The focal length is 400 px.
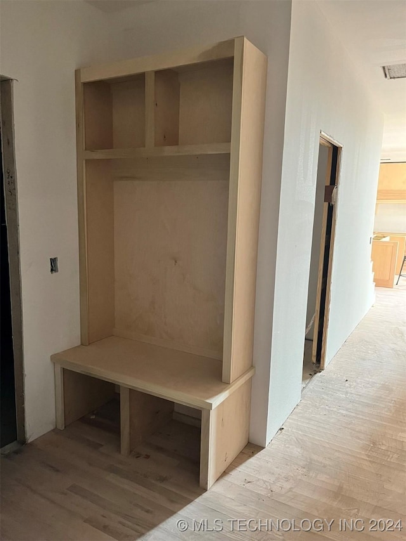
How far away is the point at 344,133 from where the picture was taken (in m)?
3.37

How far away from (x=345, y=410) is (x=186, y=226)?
1826 millimetres

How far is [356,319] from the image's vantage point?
5.01 meters

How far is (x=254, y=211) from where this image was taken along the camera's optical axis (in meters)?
2.26

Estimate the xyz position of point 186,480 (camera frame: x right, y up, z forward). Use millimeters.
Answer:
(-88, -1149, 2189)

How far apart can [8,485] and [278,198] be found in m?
2.11

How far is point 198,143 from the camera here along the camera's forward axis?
7.91 ft

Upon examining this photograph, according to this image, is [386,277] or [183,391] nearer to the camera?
[183,391]

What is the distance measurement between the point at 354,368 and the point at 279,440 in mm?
1532

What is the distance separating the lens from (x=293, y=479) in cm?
222

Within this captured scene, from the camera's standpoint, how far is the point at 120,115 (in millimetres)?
2648

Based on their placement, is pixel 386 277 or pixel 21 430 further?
pixel 386 277

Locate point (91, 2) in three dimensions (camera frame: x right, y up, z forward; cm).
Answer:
(-69, 166, 248)

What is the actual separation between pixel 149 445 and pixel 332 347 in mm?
2146

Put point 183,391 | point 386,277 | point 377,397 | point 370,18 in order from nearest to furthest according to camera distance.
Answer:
point 183,391, point 370,18, point 377,397, point 386,277

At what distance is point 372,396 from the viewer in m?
3.24

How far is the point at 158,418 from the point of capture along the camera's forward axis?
8.70ft

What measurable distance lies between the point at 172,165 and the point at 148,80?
1.66ft

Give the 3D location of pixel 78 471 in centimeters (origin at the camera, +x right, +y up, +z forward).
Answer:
(-69, -112, 222)

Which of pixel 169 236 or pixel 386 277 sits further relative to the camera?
pixel 386 277

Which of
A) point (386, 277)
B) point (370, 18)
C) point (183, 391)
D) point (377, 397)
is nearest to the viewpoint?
point (183, 391)

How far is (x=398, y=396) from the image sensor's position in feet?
10.7

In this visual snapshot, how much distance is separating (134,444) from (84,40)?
2.51m
